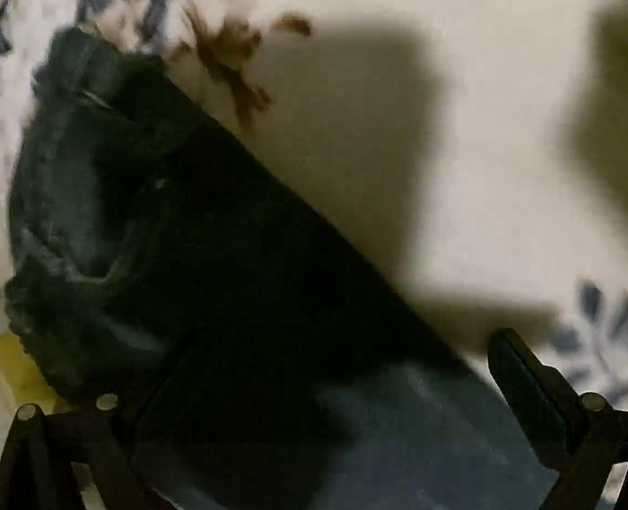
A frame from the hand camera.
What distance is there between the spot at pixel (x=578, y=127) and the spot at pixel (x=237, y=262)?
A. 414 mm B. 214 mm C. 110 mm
C
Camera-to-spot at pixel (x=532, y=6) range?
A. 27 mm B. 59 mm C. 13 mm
B
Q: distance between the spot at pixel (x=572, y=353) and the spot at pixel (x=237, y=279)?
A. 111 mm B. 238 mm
A
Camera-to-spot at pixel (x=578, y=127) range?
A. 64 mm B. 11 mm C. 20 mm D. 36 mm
A
